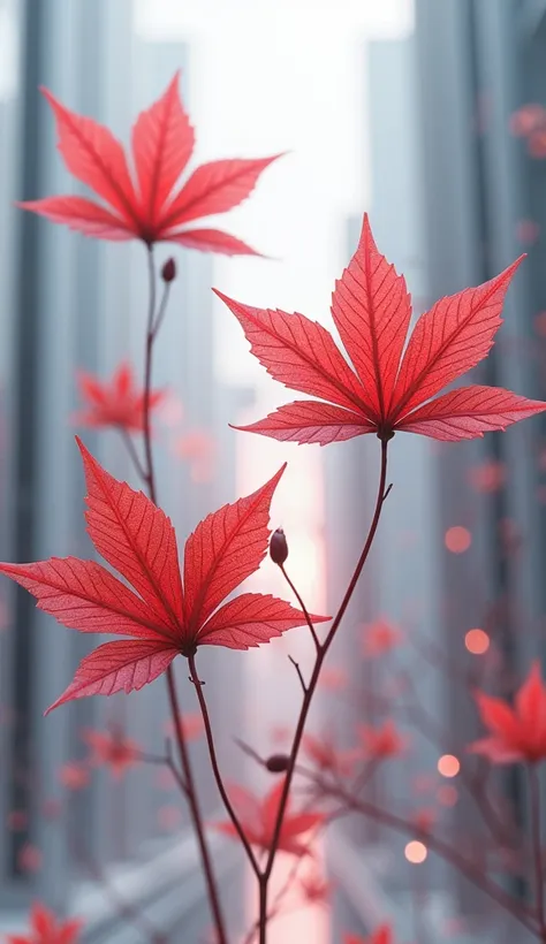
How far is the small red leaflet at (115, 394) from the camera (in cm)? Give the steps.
Opposite edges: (80, 392), (164, 392)
Actual size: about 6.3 cm
Size in the image = 164 - 80 = 84 px
Focal length: about 820 px
Distance = focal length * actual size / size in the image = 820 * 6.3 / 84 = 61.5 cm
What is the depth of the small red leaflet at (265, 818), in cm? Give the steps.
Opposite edges: (218, 824), (322, 824)
Actual size: about 5.4 cm
Size in the image = 322 - 218 = 104 px
Distance = focal length * actual size / size in the image = 820 * 5.4 / 104 = 42.6 cm
